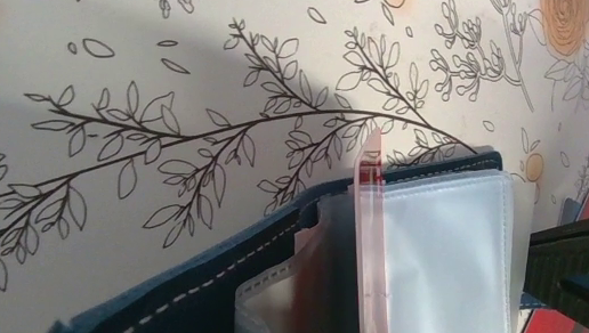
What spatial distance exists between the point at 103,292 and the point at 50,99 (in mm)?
36

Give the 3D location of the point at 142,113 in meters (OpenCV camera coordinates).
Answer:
(-0.028, -0.010, 0.099)

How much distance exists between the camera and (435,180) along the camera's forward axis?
132 mm

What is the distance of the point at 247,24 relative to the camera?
110mm

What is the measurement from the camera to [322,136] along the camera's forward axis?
12.3cm

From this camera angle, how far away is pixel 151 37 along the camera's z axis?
0.324ft

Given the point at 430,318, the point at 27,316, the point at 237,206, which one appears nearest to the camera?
the point at 27,316

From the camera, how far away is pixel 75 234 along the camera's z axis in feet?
0.307

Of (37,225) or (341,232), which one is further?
(341,232)

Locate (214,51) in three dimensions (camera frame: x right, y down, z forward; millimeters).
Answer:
(-16, -24, 106)

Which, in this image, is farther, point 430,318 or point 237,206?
point 430,318

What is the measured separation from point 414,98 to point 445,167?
0.024 meters

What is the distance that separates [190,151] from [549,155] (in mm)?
147

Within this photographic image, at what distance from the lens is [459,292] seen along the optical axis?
0.139 metres

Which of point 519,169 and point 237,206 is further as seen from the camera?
point 519,169

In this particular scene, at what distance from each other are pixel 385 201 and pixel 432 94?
0.135ft

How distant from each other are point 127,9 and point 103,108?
1.9 centimetres

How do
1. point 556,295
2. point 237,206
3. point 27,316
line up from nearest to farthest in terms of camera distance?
1. point 27,316
2. point 237,206
3. point 556,295

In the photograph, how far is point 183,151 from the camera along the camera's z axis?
104 millimetres

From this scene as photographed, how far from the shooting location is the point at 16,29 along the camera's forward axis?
8.7 cm

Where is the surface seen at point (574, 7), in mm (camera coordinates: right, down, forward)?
(113, -65, 190)

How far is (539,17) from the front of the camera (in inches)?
6.89

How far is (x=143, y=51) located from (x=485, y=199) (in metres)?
0.098
